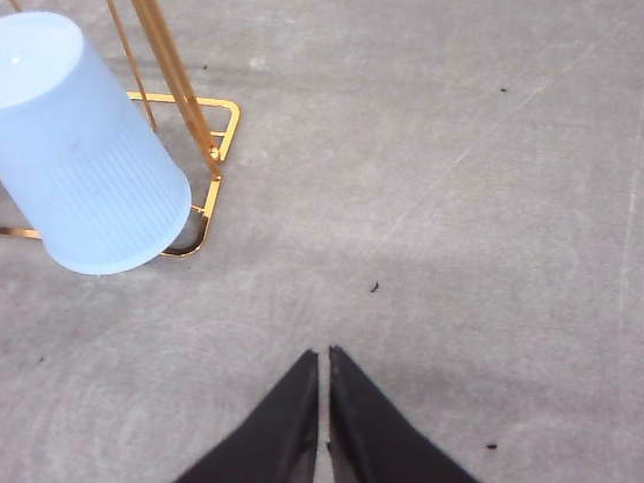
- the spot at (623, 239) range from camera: 12 inches
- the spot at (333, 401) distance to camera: 4 inches
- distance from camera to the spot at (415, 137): 14 inches
